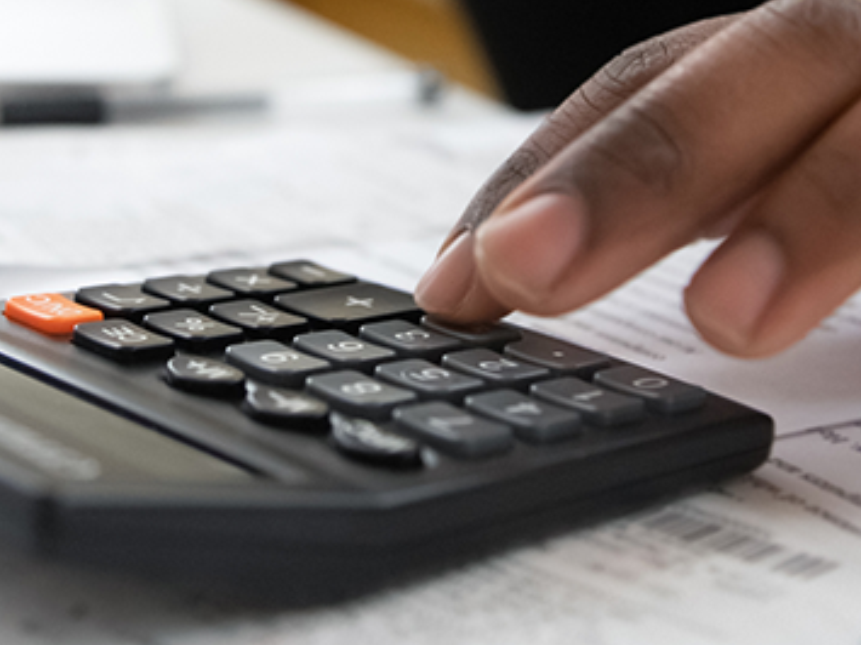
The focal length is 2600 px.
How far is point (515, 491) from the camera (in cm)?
34.9
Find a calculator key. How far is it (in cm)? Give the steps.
Pixel: (350, 304)
Endpoints: (280, 304), (418, 304)
Apparent span = 418 - 280 = 138 px
Physical span ~ 2.2 cm
Depth = focal length * physical span / apparent span = 2600 * 2.2 / 138 = 41.4 cm
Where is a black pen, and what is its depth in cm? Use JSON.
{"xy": [175, 103], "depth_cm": 65.4}
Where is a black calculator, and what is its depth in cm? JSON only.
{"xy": [219, 425], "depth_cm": 36.0}
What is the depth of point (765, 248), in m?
0.366
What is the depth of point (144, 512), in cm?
32.7
